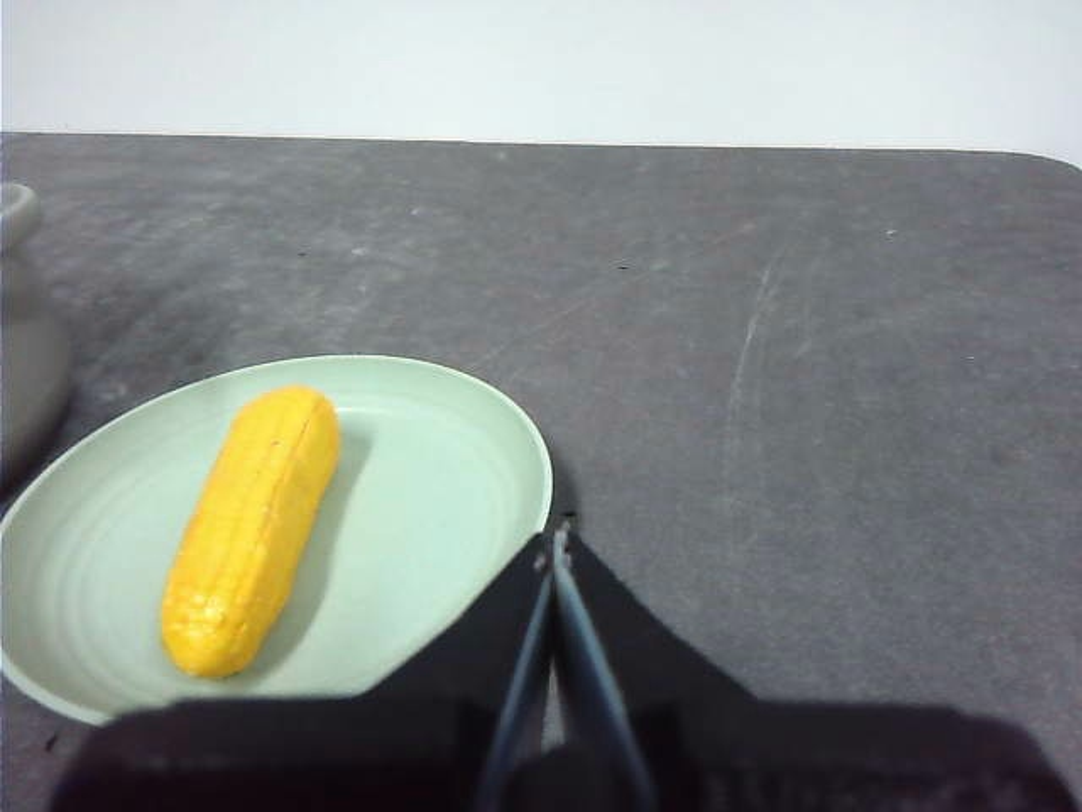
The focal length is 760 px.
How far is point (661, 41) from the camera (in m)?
0.696
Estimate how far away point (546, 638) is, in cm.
11.3
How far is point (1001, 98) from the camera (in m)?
0.679
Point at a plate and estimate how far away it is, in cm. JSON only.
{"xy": [442, 486], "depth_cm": 32.2}
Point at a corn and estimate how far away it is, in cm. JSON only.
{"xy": [249, 525], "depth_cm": 25.6}
